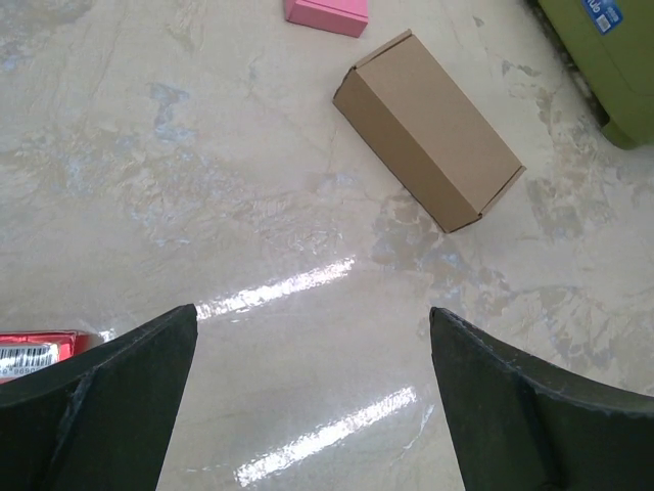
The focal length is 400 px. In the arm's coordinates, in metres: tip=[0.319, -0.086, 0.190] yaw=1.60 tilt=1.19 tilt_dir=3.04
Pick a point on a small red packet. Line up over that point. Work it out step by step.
Small red packet: at (37, 352)
Spot straight below the gripper: (246, 349)
Gap right in the image ≈ -0.125 m
Gap up in the image ≈ -0.008 m
Image right, in the arm's axes = (cos(yaw), sin(yaw)) = (cos(1.60), sin(1.60)) = (-0.029, 1.000)
Image up, in the arm's axes = (-sin(yaw), cos(yaw)) = (-1.000, -0.029)
Move = gap right × image right + gap up × image up = -0.125 × (-0.029, 1.000) + (-0.008) × (-1.000, -0.029) = (0.012, -0.125) m
Goal = tip + move = (0.319, -0.086) + (0.012, -0.125) = (0.331, -0.211) m
Length of the move = √(0.012² + (-0.125)²) = 0.126 m
Lined up before the move (within 0.02 m)? 0.126 ≥ 0.02, so no
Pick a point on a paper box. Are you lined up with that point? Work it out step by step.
Paper box: at (429, 128)
Spot straight below the gripper: (246, 349)
Gap right in the image ≈ 0.145 m
Gap up in the image ≈ 0.199 m
Image right, in the arm's axes = (cos(yaw), sin(yaw)) = (cos(1.60), sin(1.60)) = (-0.029, 1.000)
Image up, in the arm's axes = (-sin(yaw), cos(yaw)) = (-1.000, -0.029)
Move = gap right × image right + gap up × image up = 0.145 × (-0.029, 1.000) + 0.199 × (-1.000, -0.029) = (-0.203, 0.139) m
Goal = tip + move = (0.319, -0.086) + (-0.203, 0.139) = (0.116, 0.053) m
Length of the move = √((-0.203)² + 0.139²) = 0.246 m
Lined up (within 0.02 m)? 0.246 ≥ 0.02, so no
